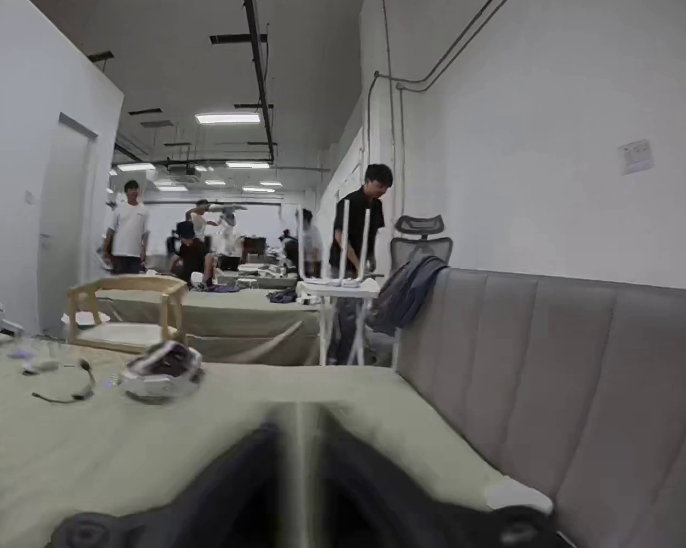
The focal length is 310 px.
Need the farther of pixel (434,123) and pixel (227,354) from the camera. Reply in plain English.

Looks like pixel (434,123).

Need the farther of pixel (394,39) and pixel (492,465) from the camera. Reply in plain English.

Looks like pixel (394,39).

Need the farther of pixel (476,171) and pixel (521,254) from the camera. Reply in plain English.

Looks like pixel (476,171).

Give an estimate of the distance between pixel (476,171) and pixel (394,39). No need to be exact. Reply in plain English.

Approximately 2.6m.

How far back from the lens is pixel (72,121)? No need to be exact. Reply in plain English.

About 2.2m.

